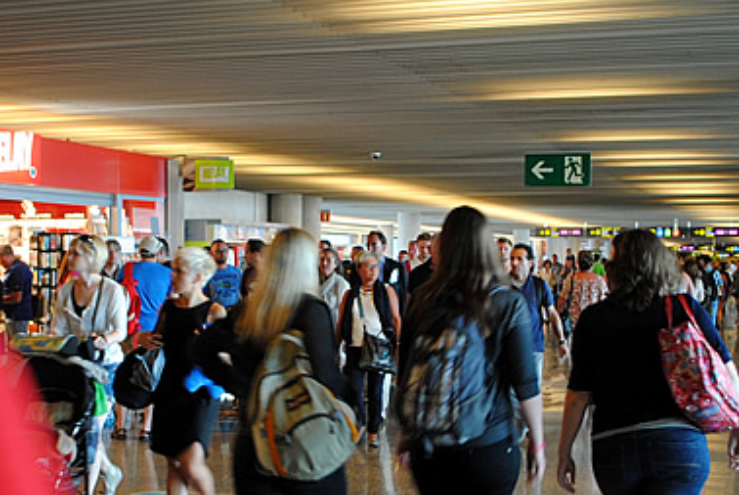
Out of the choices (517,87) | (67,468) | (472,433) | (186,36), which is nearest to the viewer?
(472,433)

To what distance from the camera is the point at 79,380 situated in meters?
6.22

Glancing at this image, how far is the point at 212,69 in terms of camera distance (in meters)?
12.3

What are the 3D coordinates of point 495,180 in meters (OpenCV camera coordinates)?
(3.18, -1.68, 28.96)

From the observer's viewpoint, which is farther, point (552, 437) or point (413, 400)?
point (552, 437)

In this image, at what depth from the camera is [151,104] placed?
14.8 m

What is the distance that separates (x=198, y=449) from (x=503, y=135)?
13.5 meters

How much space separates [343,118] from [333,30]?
635 cm

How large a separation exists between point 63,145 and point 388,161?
732cm

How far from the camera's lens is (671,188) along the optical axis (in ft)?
103

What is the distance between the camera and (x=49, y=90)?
44.9 feet

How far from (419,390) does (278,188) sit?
28346 mm

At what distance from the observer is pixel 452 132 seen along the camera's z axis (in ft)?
59.9

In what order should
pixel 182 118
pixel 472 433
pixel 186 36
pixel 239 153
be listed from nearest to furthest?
1. pixel 472 433
2. pixel 186 36
3. pixel 182 118
4. pixel 239 153

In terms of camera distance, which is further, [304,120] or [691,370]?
[304,120]

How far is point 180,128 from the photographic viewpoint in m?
17.5

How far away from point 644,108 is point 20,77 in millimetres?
8153

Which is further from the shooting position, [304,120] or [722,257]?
[722,257]

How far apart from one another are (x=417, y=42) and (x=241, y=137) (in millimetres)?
8802

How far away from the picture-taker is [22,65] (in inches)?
471

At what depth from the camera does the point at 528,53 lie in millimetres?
11466

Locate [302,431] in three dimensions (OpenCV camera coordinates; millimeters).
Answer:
(-256, 694, 4226)

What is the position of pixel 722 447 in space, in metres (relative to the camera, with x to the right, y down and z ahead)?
(3.27, 1.86, 10.64)
